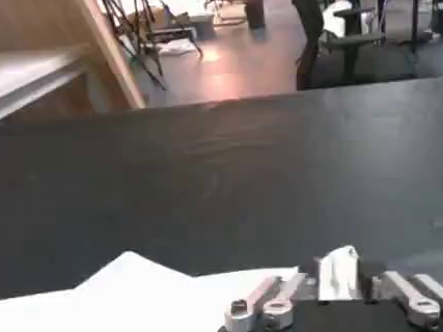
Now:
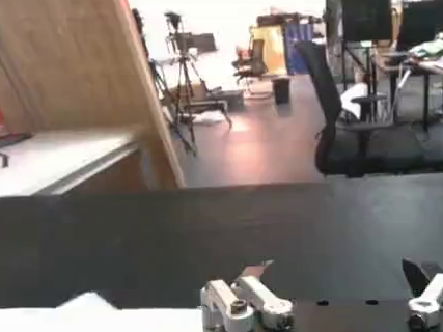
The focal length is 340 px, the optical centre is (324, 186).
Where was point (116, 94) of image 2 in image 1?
[44, 6]
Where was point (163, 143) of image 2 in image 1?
[109, 63]
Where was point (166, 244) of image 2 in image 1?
[95, 180]
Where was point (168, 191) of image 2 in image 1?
[106, 115]
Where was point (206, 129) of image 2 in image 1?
[175, 60]
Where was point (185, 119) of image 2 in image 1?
[149, 50]
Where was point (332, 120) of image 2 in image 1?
[313, 36]
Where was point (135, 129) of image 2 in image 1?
[72, 49]
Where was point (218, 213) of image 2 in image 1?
[168, 137]
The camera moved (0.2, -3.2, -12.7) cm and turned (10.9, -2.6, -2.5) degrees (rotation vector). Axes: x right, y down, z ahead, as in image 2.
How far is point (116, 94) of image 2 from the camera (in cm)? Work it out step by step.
In image 1: (44, 6)
Lens distortion: too large to triangulate
Estimated depth ≈ 130.9 cm
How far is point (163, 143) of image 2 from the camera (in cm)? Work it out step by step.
In image 1: (109, 63)
Lens distortion: small
With the camera's turn undone = (109, 63) rotated by (-10.9, 2.6, 2.5) degrees = (144, 126)
Parallax in x = 144 - 163 = -19 px
Pixels from centre = 144 - 324 = -180 px
Depth = (focal length × move right - pixels from centre × move ahead) / parallax = (340 × 0.2 - (-180) × (-12.7)) / (-19) = (68 - 2286) / (-19) = -2218 / (-19) = 116.7 cm
